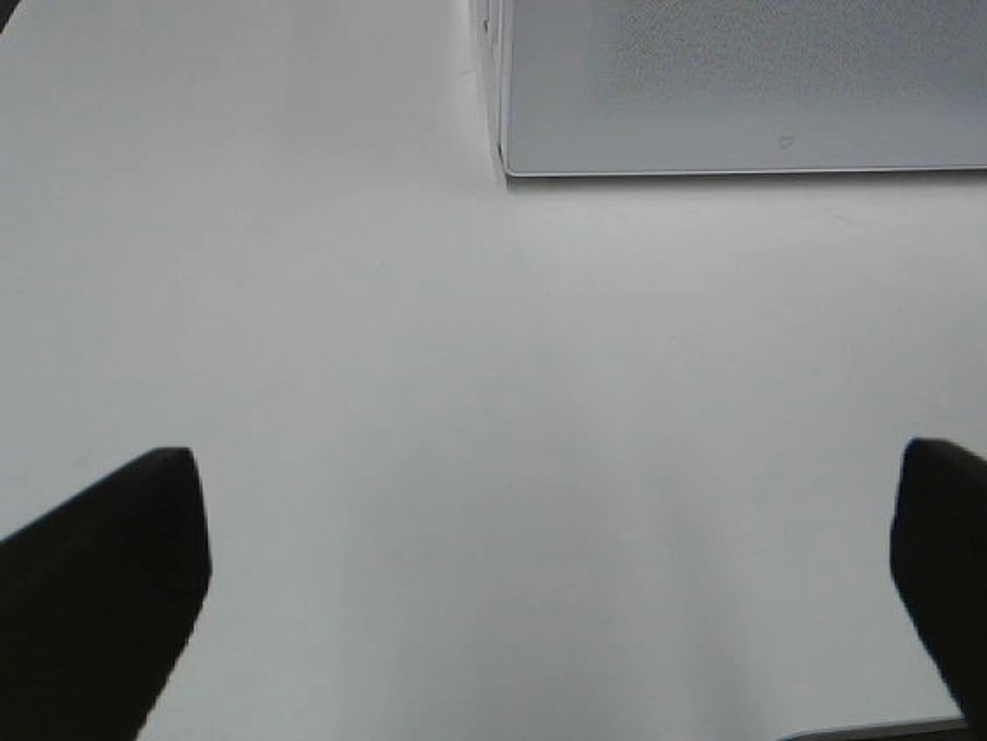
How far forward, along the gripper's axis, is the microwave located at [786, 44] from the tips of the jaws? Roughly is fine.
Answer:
Roughly 382 millimetres ahead of the tips.
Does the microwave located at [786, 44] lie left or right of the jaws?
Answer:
Looks like right.
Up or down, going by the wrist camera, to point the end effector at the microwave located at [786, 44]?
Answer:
In the picture, up.
